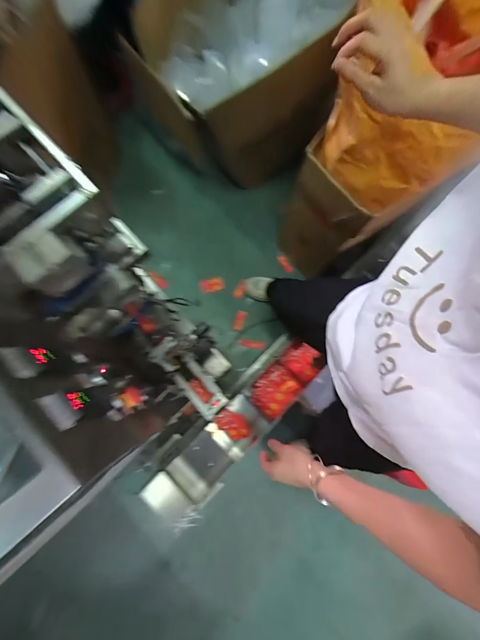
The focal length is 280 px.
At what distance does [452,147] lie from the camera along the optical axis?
55.5 cm

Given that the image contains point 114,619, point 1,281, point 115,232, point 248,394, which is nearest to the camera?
point 1,281

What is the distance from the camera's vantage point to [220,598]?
3.684ft

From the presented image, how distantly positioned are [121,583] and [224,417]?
835mm

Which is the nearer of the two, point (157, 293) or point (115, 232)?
point (115, 232)

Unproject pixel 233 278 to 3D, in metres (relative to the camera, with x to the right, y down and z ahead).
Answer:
(-0.035, -0.215, 1.432)

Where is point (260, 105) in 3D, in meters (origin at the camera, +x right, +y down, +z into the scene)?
(0.063, -0.660, 0.850)

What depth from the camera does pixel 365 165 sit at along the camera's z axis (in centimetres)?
68.8

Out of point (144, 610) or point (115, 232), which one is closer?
point (115, 232)

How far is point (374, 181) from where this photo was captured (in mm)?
687

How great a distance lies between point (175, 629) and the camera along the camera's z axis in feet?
3.550

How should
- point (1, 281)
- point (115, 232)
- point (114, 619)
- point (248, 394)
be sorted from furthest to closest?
point (114, 619), point (248, 394), point (115, 232), point (1, 281)

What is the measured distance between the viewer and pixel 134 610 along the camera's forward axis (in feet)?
3.492

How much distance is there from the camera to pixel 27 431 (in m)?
0.286

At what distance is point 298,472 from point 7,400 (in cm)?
40.9

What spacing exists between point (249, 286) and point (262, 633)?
1.418 m

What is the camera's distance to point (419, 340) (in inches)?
10.13

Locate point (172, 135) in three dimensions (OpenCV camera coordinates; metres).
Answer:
(-0.256, -0.705, 1.057)

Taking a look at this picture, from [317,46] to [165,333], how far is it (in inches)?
34.13

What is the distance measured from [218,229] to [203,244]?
109 mm

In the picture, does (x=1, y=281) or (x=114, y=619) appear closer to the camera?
(x=1, y=281)

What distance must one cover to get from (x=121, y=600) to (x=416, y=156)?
1.713 m

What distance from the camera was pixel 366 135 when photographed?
2.109ft
